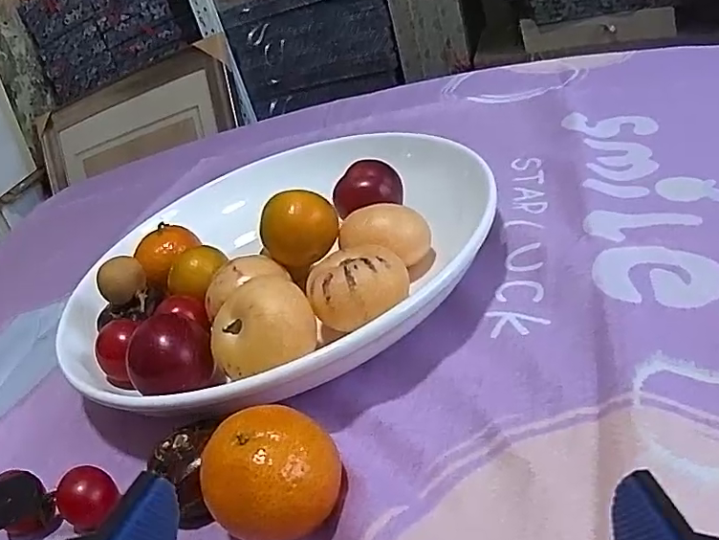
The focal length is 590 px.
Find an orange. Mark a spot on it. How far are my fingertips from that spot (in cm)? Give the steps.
Where the fingertips would meet: pixel (398, 483), depth ≈ 12.9 cm
Orange: pixel (270, 472), depth ≈ 17.4 cm
Forward = object depth - fingertip depth = 17.4 - 12.9 = 4.5 cm
Right of the fingertips ≈ -3.9 cm
Down from the fingertips ≈ 1.0 cm
Total distance = √(forward² + right² + down²) = √(4.5² + (-3.9)² + 1.0²) = 6.0 cm
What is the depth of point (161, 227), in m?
0.33
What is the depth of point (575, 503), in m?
0.18
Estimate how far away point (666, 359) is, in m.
0.21
